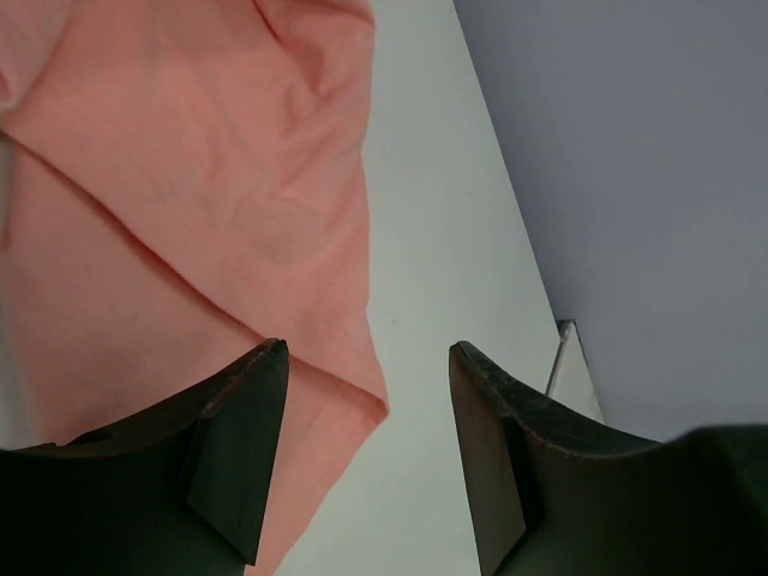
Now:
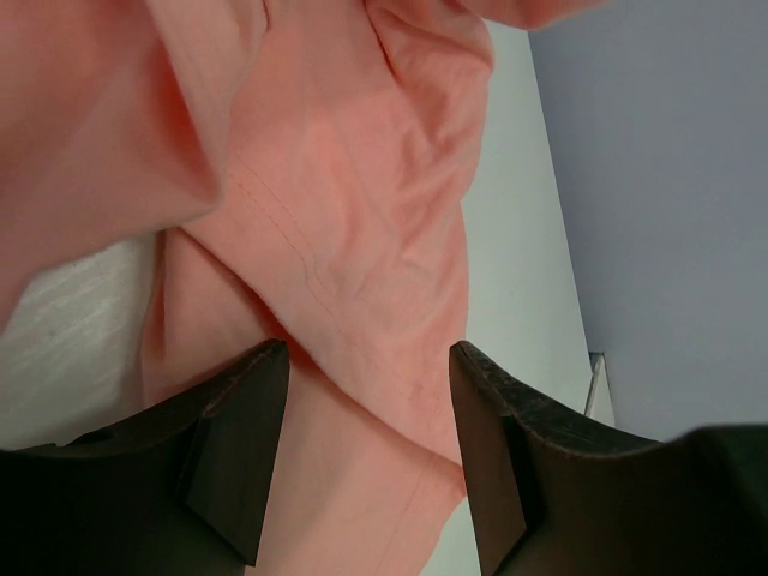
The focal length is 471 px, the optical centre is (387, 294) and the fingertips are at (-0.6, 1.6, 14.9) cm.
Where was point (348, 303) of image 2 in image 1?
[220, 228]
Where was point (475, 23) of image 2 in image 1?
out of view
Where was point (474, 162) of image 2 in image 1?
[364, 111]
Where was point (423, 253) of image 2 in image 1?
[307, 193]
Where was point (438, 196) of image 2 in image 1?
[322, 141]
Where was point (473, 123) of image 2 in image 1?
[355, 75]
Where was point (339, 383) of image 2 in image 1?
[212, 298]
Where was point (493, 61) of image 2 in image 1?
[373, 19]
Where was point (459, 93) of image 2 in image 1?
[337, 48]
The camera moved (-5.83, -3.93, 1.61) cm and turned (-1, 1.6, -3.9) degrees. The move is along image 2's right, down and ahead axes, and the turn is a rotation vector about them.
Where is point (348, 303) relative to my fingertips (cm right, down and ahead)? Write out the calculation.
Same point in image 1: (220, 228)
Lens distortion: small
With the camera's turn undone = (220, 228) rotated by (1, -1.6, 3.9) degrees = (210, 207)
Parallax in x = 210 - 348 = -138 px
Pixels from centre = 210 - 387 = -177 px
Depth = (focal length × move right - pixels from centre × move ahead) / parallax = (471 × (-5.83) - (-177) × 1.61) / (-138) = (-2745.93 - (-284.97)) / (-138) = -2460.96 / (-138) = 17.8 cm
Right of the camera = (x - centre x) × depth / focal length = (348 - 387) × 17.8 / 471 = -1.5 cm
Down from the camera = (y - centre y) × depth / focal length = (303 - 294) × 17.8 / 471 = 0.3 cm
Offset = (right, down, depth) - fingertips = (-1.5, 0.3, 17.8) - (-0.6, 1.6, 14.9) = (-0.9, -1.3, 2.9) cm
Between the fingers? no
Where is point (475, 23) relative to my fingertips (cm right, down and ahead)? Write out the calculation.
Same point in image 1: out of view, so can't triangulate
Estimated depth ≈ 20.4 cm
Right of the camera ≈ 3.9 cm
Down from the camera ≈ -11.9 cm
Offset = (right, down, depth) - fingertips = (3.9, -11.9, 20.4) - (-0.6, 1.6, 14.9) = (4.5, -13.5, 5.5) cm
Between the fingers? no
